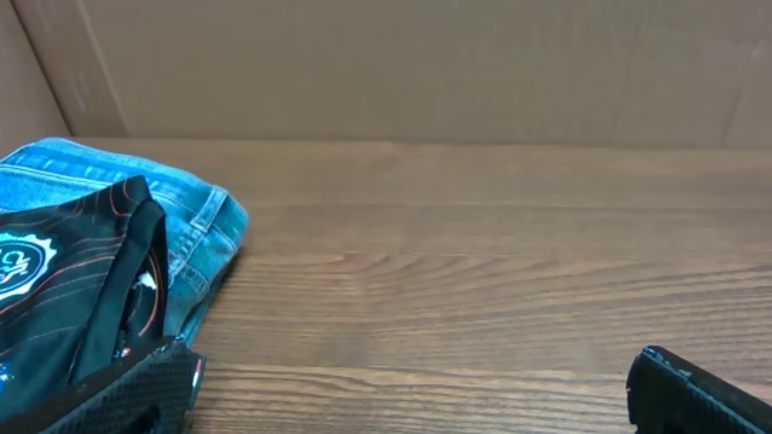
fingertips nearer the cloth near column 57, row 170 or the black fabric near column 53, row 262 ... the black fabric
